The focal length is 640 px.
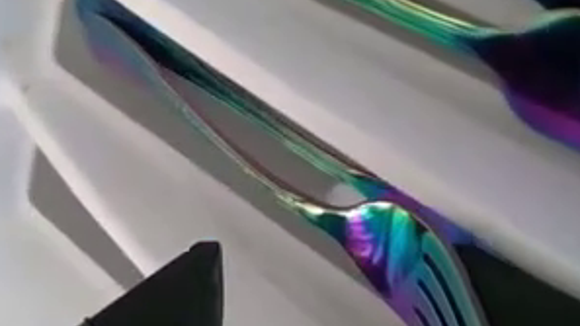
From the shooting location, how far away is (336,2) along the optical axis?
0.153 m

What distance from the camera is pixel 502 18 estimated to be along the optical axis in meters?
0.130

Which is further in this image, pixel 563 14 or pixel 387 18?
pixel 387 18

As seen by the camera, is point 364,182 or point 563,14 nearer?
point 563,14

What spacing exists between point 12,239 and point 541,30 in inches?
7.94

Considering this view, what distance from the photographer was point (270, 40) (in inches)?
6.05

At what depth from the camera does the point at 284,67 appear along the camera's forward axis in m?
0.147

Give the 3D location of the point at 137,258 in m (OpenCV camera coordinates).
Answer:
(-0.040, 0.025, 0.165)

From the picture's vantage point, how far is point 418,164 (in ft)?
0.416

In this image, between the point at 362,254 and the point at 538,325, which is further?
the point at 362,254

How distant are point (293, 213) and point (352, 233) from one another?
2.2 centimetres

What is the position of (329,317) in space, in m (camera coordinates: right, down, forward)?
(0.010, 0.039, 0.160)

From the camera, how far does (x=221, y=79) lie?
0.172m

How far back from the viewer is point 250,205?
17.7cm

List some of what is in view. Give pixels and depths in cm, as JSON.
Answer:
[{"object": "rainbow fork", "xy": [411, 274], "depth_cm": 13.4}]

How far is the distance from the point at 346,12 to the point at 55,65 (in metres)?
0.121

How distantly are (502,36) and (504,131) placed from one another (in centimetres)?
1.9

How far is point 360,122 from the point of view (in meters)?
0.135
